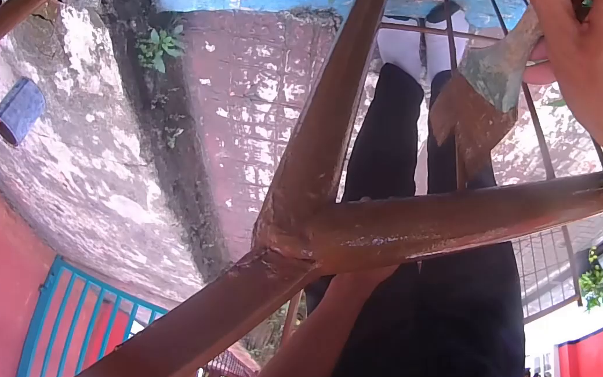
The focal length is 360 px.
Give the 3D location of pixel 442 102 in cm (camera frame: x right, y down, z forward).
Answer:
(11.7, -7.1, 27.5)

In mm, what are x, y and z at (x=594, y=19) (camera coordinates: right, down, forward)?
(140, -81, 115)

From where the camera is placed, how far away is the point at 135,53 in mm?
600

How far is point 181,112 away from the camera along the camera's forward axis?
2.811ft

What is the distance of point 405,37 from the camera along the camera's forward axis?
791mm

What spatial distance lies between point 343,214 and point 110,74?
562 millimetres

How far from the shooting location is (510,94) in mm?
197

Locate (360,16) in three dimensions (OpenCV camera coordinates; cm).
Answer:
(6.3, -19.9, 37.8)

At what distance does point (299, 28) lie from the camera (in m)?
0.69

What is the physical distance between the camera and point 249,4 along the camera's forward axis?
0.64 meters

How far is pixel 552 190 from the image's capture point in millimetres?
202

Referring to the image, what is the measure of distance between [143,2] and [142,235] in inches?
30.62

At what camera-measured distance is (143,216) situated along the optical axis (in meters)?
1.00

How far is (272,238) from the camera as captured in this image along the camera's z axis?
200 millimetres

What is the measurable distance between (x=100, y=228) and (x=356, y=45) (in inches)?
49.70
